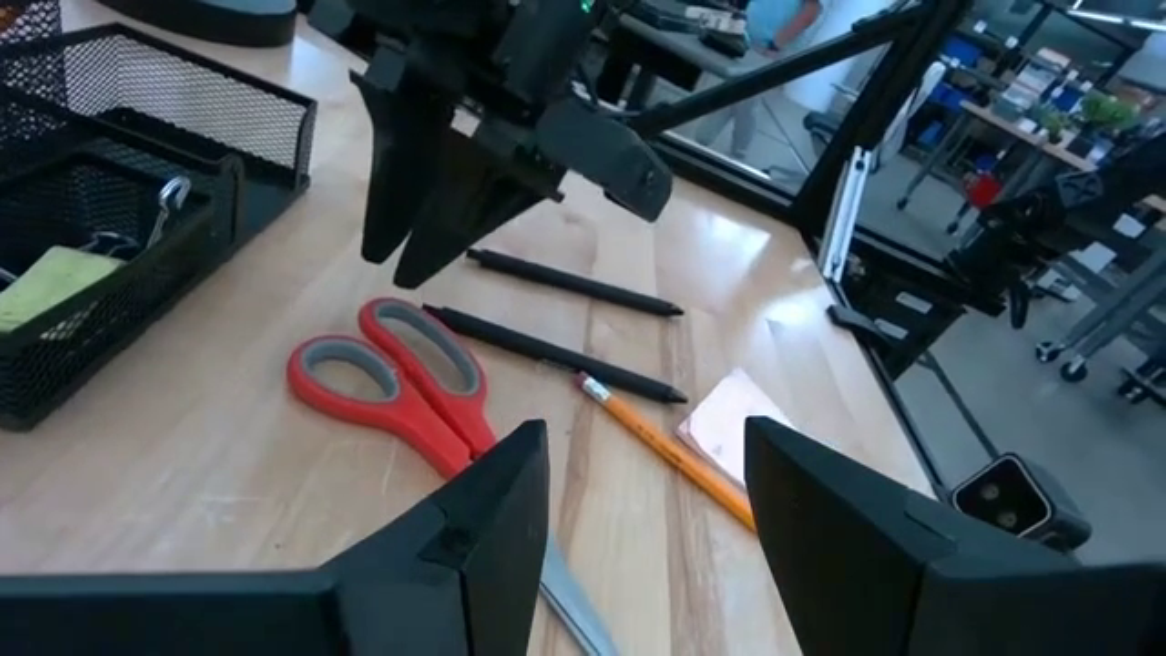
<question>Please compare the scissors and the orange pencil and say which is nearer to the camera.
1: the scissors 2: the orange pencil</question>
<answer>1</answer>
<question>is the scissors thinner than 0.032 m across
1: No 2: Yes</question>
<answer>1</answer>
